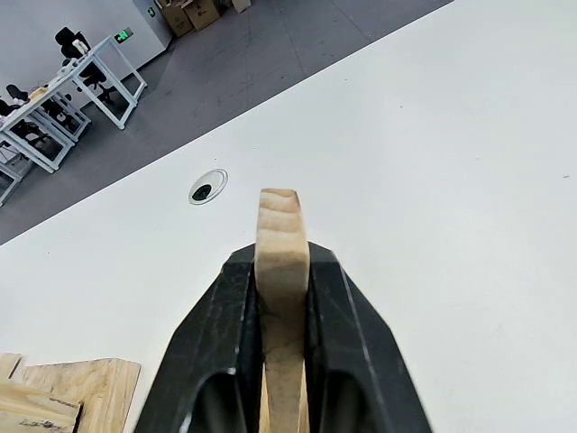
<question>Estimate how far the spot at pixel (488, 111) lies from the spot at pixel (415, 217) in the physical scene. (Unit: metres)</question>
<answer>Estimated: 0.118m.</answer>
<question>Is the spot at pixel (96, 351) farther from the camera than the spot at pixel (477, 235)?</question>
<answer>yes</answer>
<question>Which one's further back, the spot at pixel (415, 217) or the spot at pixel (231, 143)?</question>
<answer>It's the spot at pixel (231, 143).</answer>
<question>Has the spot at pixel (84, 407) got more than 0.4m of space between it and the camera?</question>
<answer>no</answer>
